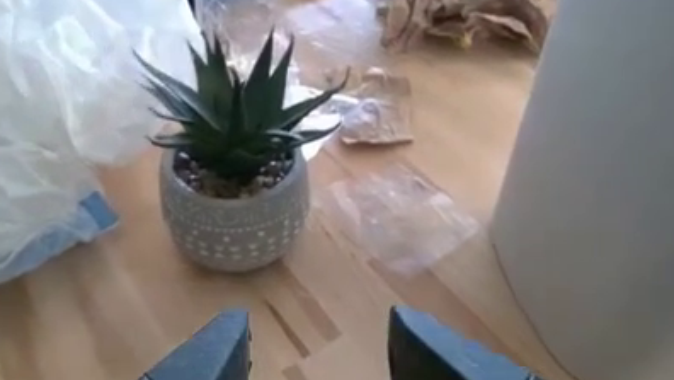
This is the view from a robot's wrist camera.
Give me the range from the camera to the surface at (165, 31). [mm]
371
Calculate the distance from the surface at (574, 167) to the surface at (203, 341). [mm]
235
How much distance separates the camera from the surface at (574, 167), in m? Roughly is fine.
0.27
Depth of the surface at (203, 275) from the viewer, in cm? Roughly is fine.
34
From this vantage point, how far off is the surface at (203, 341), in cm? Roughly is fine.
8
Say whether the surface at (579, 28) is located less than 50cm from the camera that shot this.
yep
